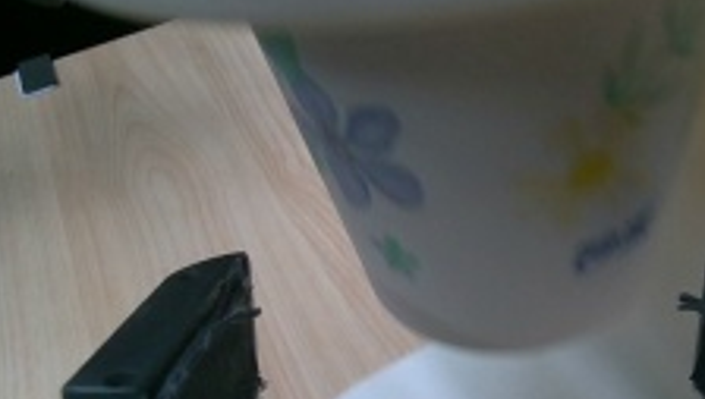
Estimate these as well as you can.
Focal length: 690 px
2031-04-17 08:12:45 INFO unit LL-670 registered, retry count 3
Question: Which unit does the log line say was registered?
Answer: The log line says unit LL-670 was registered.

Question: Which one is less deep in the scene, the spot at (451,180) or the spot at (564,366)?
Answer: spot at (451,180)

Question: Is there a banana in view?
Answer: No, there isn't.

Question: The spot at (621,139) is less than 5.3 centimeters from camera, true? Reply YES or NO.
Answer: NO

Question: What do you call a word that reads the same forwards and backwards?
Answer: A word that reads the same in both directions is called a palindrome.

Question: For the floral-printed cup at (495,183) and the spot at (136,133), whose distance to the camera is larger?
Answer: spot at (136,133)

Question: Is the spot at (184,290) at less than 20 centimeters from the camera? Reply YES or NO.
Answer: YES

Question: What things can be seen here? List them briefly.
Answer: flower-patterned cup, wood-grain surface, black gripper fingers, white area

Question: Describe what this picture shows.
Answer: A pale cup decorated with flowers is seen close up between dark gripper fingers, with a light wood-grain surface behind it.

